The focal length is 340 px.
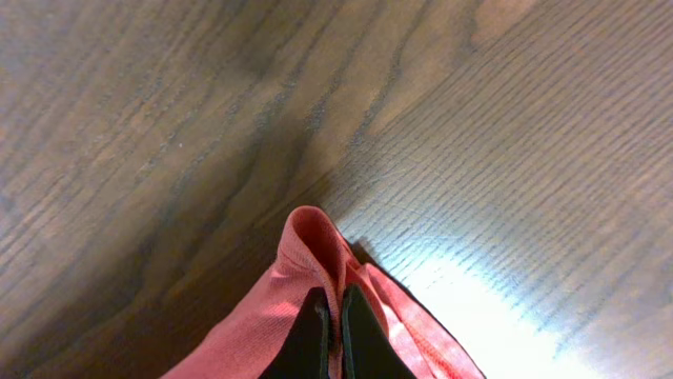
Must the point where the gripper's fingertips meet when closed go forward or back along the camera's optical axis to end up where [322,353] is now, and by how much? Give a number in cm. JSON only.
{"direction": "back", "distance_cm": 3.3}

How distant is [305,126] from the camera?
0.578ft

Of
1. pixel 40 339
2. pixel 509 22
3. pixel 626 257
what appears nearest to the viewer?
pixel 509 22

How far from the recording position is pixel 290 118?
17.5cm

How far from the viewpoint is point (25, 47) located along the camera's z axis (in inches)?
6.78

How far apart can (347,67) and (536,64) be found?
0.093 metres

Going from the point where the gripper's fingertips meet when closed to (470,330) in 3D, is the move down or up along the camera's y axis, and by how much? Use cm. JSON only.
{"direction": "down", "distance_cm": 4.8}

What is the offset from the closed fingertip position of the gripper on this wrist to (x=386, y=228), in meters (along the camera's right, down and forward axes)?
(0.029, -0.012, 0.092)

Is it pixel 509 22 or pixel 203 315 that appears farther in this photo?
pixel 203 315

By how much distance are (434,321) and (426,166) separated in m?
0.092

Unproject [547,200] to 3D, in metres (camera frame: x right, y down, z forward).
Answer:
(0.114, 0.007, 0.180)

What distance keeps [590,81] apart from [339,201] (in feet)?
0.454

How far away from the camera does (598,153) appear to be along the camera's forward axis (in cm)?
17.4

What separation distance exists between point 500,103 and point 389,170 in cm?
6.4

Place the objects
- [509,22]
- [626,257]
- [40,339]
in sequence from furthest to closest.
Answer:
[40,339], [626,257], [509,22]

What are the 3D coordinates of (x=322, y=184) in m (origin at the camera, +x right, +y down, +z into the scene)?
(-0.006, -0.002, 0.183)

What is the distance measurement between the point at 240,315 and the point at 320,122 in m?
0.116

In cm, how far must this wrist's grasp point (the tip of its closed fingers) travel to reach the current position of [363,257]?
9.7

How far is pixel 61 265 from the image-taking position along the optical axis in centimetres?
19.8

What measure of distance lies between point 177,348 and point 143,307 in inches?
1.30

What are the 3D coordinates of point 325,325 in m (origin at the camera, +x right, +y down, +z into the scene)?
(-0.002, 0.029, 0.072)

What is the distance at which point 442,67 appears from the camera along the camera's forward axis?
0.550ft

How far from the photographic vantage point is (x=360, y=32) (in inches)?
6.50

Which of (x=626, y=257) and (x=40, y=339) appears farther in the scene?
(x=40, y=339)

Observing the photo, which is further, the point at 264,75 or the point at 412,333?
the point at 412,333

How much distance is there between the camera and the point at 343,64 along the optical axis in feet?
0.553

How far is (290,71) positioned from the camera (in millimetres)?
170
